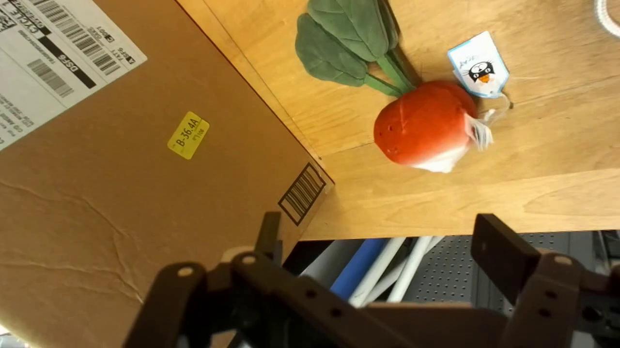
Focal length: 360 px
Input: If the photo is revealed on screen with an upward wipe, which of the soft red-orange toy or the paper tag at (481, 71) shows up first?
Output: The soft red-orange toy
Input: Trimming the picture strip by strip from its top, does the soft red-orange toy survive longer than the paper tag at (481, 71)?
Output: Yes
